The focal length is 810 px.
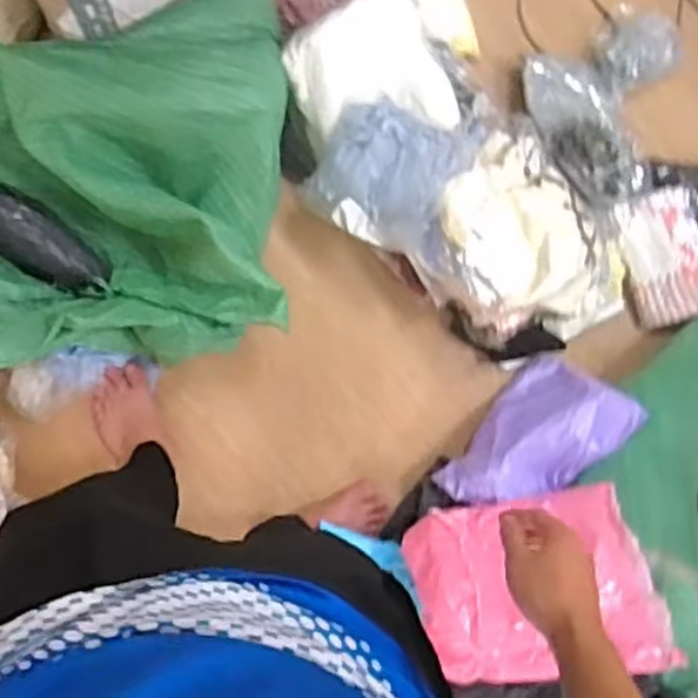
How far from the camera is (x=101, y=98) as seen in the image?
1.061 m

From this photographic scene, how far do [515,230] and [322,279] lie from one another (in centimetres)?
35.1

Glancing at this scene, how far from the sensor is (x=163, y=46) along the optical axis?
1.130 m

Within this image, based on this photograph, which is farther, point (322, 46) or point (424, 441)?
point (424, 441)

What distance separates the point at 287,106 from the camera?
1.262m

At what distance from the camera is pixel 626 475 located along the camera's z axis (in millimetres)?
1306

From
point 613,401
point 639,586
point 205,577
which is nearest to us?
point 205,577

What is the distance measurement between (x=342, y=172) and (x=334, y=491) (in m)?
0.534

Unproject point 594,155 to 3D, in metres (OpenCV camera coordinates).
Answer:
(0.368, -0.292, 1.219)

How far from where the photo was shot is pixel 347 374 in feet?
4.664

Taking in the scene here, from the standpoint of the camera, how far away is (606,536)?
4.034 feet

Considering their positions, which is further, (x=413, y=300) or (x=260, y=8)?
(x=413, y=300)

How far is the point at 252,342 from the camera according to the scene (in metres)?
1.388

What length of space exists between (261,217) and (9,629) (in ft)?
2.835

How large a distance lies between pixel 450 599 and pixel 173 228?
2.226ft

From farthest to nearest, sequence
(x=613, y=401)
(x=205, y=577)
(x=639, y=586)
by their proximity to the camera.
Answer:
(x=613, y=401) → (x=639, y=586) → (x=205, y=577)

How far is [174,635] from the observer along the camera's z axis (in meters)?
0.436

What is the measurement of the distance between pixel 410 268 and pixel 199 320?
1.270 ft

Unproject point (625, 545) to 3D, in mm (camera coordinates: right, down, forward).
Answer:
(396, 279, 1226)

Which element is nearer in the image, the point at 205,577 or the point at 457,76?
the point at 205,577

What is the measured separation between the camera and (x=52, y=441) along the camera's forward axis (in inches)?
51.06

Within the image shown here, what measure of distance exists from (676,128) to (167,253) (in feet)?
3.054

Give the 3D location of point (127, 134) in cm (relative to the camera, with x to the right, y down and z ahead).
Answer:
(-31.4, -30.4, 110.9)
